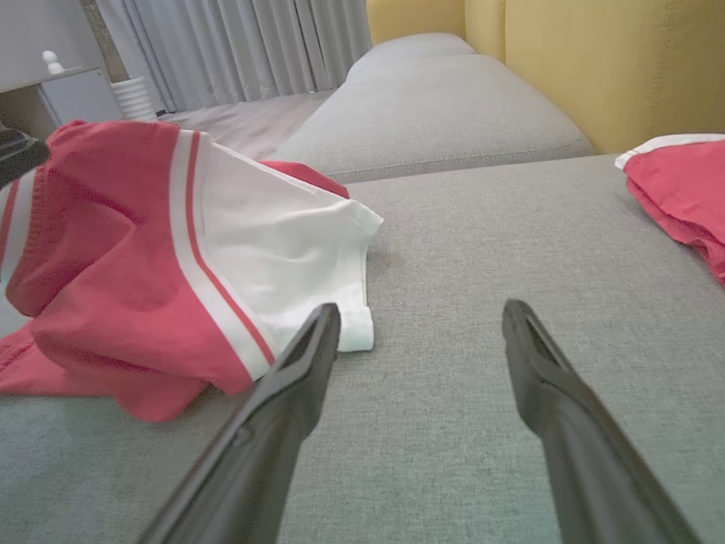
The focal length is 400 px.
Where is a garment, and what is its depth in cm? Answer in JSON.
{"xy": [173, 248], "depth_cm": 22.6}
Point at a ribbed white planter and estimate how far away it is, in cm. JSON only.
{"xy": [129, 91], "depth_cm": 276.4}
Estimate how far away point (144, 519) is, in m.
0.164
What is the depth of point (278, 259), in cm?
24.3
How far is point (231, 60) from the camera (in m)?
3.340
